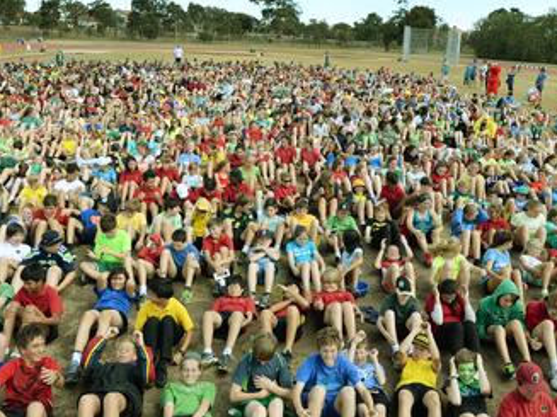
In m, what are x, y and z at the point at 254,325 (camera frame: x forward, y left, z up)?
(7.07, 0.32, -1.63)

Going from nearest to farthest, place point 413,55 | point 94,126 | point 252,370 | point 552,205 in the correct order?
point 252,370, point 552,205, point 94,126, point 413,55

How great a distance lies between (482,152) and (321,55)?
54.5 meters

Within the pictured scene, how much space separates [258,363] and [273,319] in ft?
4.27

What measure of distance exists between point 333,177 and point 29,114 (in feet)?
39.9

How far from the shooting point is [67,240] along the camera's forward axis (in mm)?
9125

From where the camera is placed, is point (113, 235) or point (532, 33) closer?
point (113, 235)

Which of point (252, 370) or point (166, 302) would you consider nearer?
point (252, 370)

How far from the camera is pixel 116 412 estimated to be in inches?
187

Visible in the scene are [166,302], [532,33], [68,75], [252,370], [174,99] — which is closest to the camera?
[252,370]

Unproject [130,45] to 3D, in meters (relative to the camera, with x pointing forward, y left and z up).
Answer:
(76.42, 21.62, 24.02)

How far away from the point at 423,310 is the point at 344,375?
104 inches

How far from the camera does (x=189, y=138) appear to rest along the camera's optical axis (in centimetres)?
1310

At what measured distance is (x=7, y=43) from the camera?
69442mm

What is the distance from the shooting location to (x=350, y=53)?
242 ft

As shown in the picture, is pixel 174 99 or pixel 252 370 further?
pixel 174 99

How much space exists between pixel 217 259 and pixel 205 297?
0.62 metres

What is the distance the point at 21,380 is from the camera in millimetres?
5026

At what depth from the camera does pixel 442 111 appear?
20.1m

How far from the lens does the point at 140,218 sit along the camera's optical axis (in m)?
8.64

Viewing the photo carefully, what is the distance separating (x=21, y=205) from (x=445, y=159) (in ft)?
31.7

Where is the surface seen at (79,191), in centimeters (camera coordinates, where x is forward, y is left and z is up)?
(1048, 399, 34)

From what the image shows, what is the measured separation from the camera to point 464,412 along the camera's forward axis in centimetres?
476
